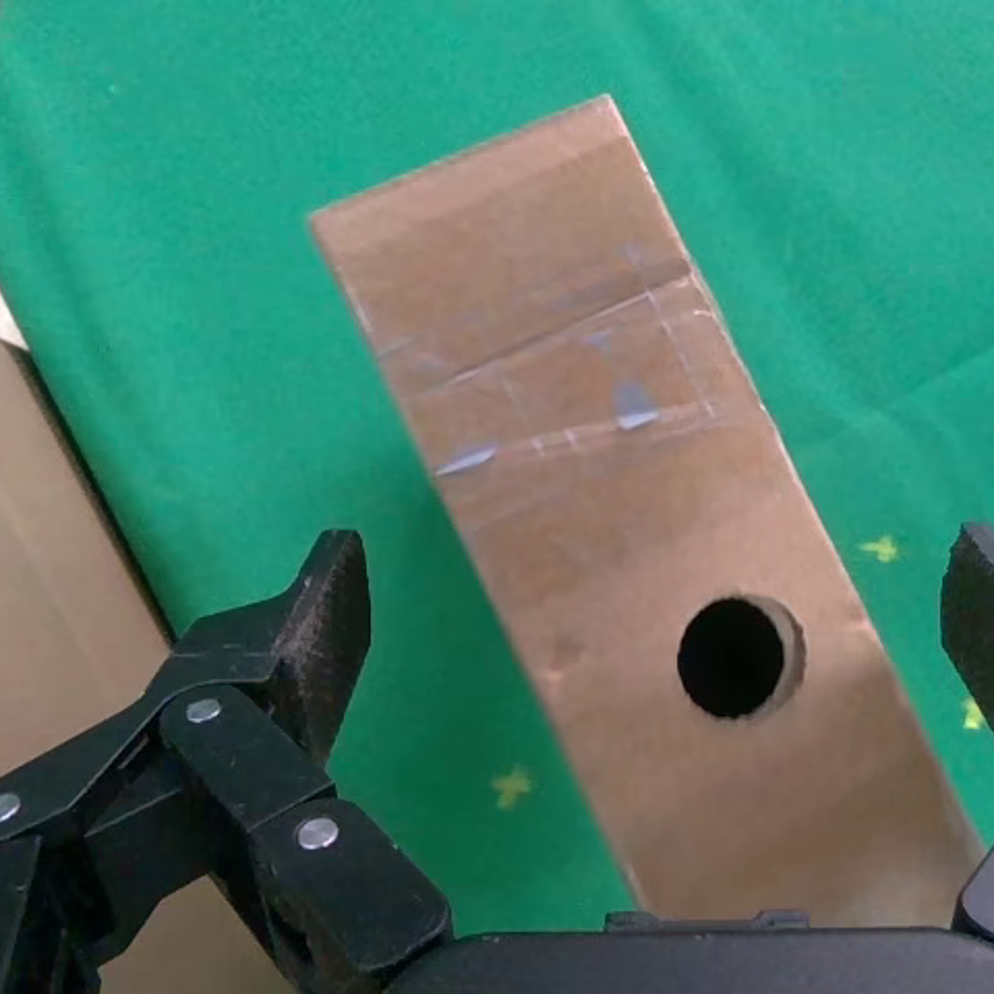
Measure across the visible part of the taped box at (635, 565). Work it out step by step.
Physical span ≈ 5.0 cm
Opposite edges: (506, 628), (800, 485)
Span in the image = sqrt((800 - 506)^2 + (628 - 485)^2) = 327 px
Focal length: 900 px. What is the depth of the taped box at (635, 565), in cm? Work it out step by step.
Depth = focal length * physical span / span in the image = 900 * 5.0 / 327 = 13.8 cm
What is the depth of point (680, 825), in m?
0.138
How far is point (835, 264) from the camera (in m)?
0.393
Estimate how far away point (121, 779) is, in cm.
10.2
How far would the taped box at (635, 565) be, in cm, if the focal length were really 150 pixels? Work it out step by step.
Depth = focal length * physical span / span in the image = 150 * 5.0 / 327 = 2.3 cm
